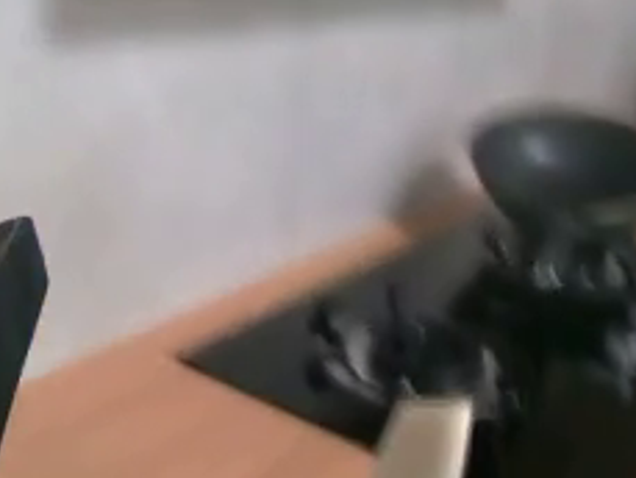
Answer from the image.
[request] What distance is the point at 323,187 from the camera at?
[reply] 117 cm or so.
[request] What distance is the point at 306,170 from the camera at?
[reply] 113 cm or so.
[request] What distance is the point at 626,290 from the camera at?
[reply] 100 cm or so.
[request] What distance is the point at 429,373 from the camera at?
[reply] 89 cm or so.
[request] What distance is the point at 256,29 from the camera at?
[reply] 97 cm or so.
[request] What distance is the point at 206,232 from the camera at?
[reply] 101 cm or so.
